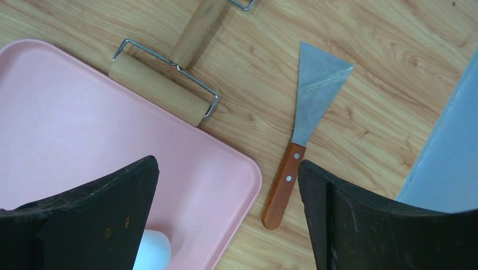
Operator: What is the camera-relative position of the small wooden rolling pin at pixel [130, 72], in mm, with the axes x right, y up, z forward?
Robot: -108, 62, 246
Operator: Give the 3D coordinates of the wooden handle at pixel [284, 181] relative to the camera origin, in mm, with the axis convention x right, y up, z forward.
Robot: 61, -61, 309
